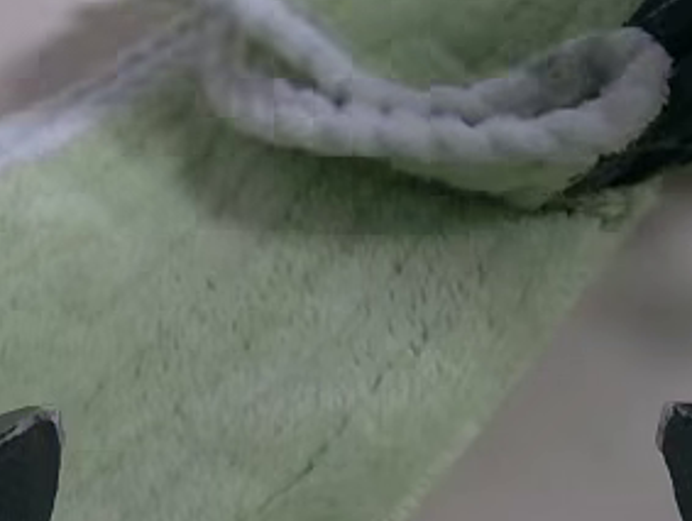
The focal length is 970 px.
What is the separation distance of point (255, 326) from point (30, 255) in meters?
0.04

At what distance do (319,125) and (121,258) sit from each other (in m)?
0.04

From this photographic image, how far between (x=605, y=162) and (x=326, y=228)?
5.6 centimetres

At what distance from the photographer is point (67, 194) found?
0.599 ft

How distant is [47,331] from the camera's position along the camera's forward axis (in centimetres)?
15.5

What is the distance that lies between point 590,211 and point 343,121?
6.2 cm

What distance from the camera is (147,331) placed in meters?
0.16

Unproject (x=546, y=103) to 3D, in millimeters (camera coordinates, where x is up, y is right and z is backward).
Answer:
(28, 36, -182)

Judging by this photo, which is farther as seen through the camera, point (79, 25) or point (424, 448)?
point (79, 25)

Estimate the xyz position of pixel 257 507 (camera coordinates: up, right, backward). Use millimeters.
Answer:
(-37, -13, -141)

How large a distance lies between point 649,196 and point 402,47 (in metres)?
0.07

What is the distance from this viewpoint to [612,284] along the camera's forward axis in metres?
0.20

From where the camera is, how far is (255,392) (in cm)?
15.5

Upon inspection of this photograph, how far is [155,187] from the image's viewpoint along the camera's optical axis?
7.41 inches

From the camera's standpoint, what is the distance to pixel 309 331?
0.549 ft

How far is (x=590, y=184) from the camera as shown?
0.20 m

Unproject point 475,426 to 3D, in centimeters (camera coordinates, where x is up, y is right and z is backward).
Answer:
(-2.8, 2.2, -16.4)

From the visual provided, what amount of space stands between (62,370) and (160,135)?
66 millimetres

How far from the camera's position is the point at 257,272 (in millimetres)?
175

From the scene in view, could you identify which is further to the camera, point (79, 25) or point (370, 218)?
point (79, 25)
